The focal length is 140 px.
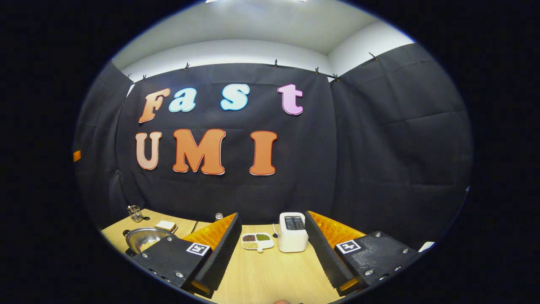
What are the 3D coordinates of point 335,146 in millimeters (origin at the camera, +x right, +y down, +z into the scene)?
(480, -76, 919)

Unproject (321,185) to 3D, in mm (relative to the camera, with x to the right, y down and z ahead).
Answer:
(357, 240, 881)

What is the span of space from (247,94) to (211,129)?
0.364 meters

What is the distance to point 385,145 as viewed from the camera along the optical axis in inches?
22.07

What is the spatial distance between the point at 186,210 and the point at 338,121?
1.332 metres

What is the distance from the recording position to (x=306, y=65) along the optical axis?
1321 millimetres

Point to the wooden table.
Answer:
[270, 270]

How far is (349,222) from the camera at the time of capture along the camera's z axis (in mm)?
666

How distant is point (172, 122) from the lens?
2.414ft

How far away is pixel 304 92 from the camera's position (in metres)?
0.937

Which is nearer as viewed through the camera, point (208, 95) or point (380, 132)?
point (380, 132)

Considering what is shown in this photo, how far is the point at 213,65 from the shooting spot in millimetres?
824

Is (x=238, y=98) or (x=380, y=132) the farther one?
(x=238, y=98)

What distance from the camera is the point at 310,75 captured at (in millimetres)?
969

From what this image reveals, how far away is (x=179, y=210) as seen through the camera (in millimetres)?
698

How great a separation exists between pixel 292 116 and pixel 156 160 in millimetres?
1027

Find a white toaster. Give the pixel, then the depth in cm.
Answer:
(292, 232), 42.4 cm

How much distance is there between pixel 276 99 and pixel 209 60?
83.0 cm

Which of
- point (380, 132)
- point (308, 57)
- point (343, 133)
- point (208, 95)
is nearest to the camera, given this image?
point (380, 132)
